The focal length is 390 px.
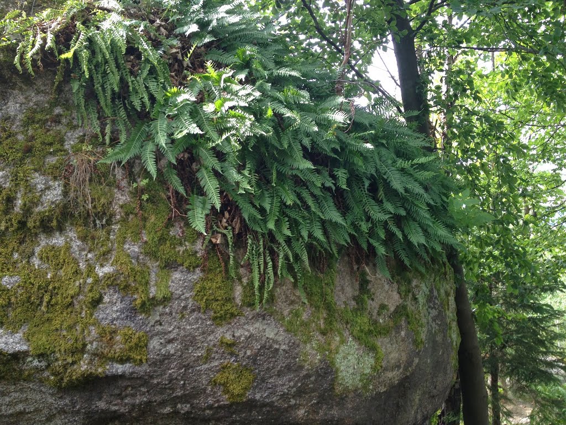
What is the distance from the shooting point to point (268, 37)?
13.3ft

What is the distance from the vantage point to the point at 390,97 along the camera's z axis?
5402 millimetres

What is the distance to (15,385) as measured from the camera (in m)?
2.93

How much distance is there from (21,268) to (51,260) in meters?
0.21

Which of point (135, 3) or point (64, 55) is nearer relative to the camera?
point (64, 55)

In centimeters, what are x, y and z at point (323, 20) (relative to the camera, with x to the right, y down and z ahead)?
(72, -346, 711)

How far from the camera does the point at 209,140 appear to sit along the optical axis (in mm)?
3260

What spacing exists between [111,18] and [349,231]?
9.27 feet

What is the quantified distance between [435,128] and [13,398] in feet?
22.2

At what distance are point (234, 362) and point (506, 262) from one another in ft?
15.3

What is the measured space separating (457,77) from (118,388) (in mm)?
6594

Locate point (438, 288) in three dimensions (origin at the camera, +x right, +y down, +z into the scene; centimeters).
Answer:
(194, 95, 491)

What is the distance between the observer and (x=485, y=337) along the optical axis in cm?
856

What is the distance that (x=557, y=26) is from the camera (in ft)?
16.4

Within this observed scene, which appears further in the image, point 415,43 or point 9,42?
point 415,43

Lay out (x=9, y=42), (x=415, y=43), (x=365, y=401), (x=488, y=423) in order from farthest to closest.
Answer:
(x=415, y=43)
(x=488, y=423)
(x=365, y=401)
(x=9, y=42)

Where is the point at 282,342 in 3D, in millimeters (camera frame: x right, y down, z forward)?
(-2, 1147, 3473)

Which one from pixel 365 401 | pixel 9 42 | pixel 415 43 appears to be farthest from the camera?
pixel 415 43

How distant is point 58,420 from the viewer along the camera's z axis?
3.06 metres

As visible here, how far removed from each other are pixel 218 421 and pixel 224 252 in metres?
1.44

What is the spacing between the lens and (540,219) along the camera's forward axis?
25.3 feet

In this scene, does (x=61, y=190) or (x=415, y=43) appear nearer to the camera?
(x=61, y=190)

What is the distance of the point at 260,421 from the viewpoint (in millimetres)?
3457
